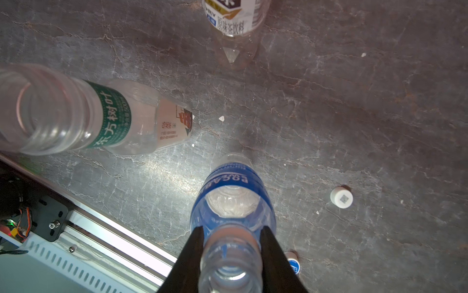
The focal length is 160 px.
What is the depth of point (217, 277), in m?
0.070
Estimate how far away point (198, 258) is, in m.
0.075
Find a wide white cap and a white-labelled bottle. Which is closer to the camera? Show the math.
Wide white cap: at (340, 195), depth ≈ 26.4 cm
White-labelled bottle: at (236, 17), depth ≈ 13.7 cm
Depths: 13.7 < 26.4
Closer to the camera: white-labelled bottle
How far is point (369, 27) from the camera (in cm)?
25.4
